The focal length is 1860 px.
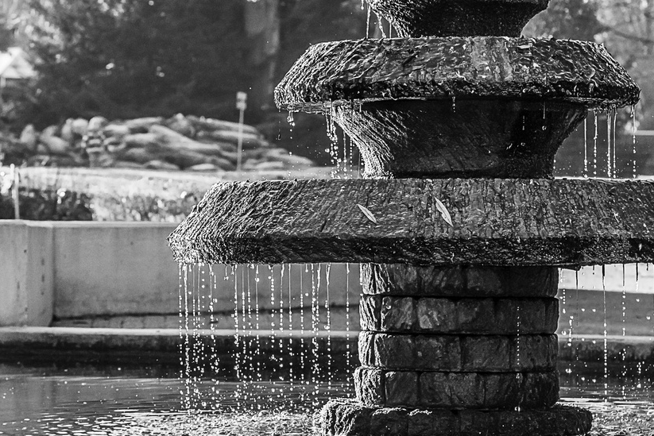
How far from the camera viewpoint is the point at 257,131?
37709mm

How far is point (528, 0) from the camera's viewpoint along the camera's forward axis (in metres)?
7.55

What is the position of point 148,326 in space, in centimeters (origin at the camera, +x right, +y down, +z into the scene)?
(-123, 75, 1282)

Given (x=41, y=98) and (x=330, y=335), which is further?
(x=41, y=98)

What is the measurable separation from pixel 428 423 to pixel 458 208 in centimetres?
95

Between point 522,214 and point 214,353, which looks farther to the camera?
point 214,353

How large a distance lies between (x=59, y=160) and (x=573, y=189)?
95.9ft

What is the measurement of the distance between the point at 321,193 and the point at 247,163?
2878 cm

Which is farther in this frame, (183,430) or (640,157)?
(640,157)

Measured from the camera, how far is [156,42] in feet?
128

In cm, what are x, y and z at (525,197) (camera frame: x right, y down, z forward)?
(73, -8, 683)

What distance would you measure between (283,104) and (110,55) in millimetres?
32176

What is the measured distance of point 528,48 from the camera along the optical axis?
7.12 meters

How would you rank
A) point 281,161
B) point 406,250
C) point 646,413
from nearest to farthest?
point 406,250 < point 646,413 < point 281,161

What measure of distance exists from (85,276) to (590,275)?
26.0ft

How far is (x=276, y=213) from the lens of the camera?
693 centimetres

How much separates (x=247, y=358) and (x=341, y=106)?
3.40m

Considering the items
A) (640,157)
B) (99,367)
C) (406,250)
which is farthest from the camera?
(640,157)

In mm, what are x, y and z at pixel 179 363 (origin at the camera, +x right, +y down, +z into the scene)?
(-836, 827, 10588)

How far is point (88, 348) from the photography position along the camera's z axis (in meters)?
10.8

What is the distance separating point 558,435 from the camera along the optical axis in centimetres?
734

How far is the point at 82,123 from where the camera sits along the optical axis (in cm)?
3775

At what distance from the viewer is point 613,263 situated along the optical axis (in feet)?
22.2
